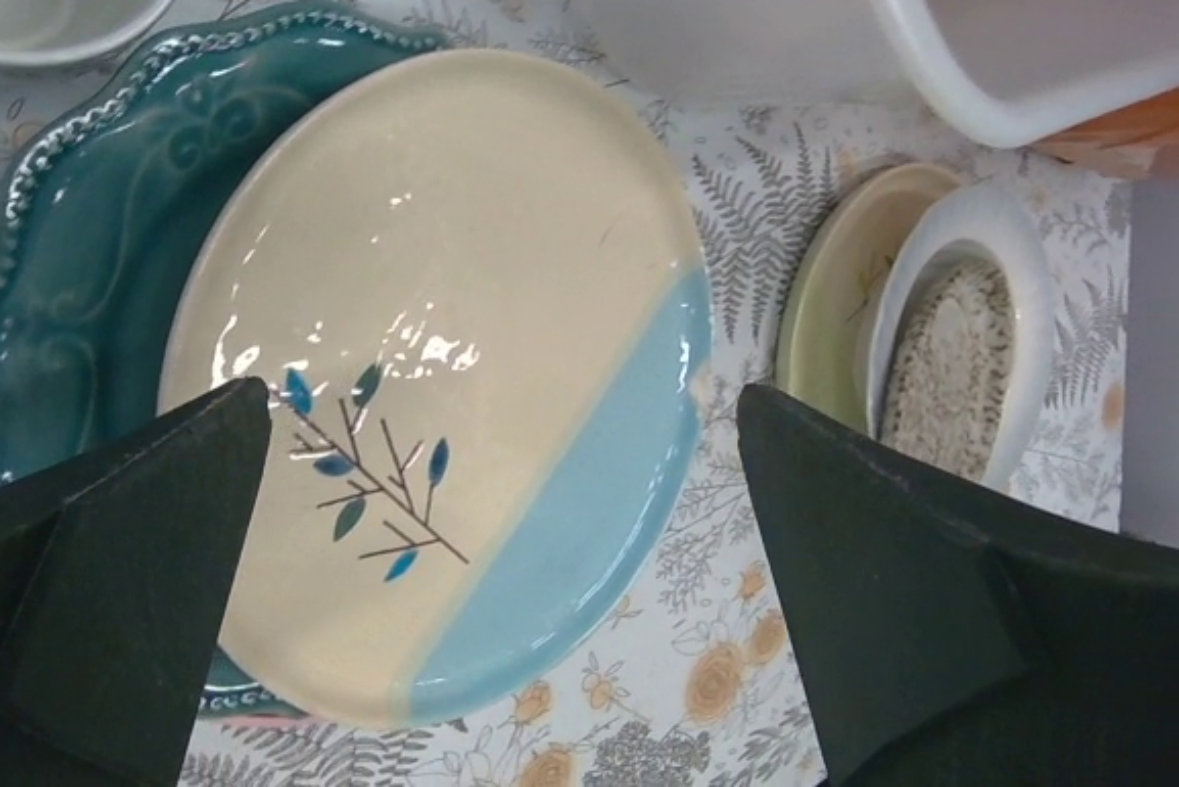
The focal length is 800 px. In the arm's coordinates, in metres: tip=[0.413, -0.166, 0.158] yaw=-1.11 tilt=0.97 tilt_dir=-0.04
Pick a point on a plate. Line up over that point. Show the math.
Plate: at (458, 276)
Spot straight below the gripper: (335, 353)
Gap right in the image ≈ 0.040 m
Gap up in the image ≈ 0.019 m
Image right, in the arm's axes = (cos(yaw), sin(yaw)) = (cos(-1.11), sin(-1.11)) = (0.445, -0.896)
Image up, in the arm's axes = (-sin(yaw), cos(yaw)) = (0.896, 0.445)
Move = gap right × image right + gap up × image up = 0.040 × (0.445, -0.896) + 0.019 × (0.896, 0.445) = (0.035, -0.027) m
Goal = tip + move = (0.413, -0.166) + (0.035, -0.027) = (0.448, -0.193) m
Length of the move = √(0.035² + (-0.027)²) = 0.044 m
Lined up before moving (within 0.02 m)? 0.044 ≥ 0.02, so no
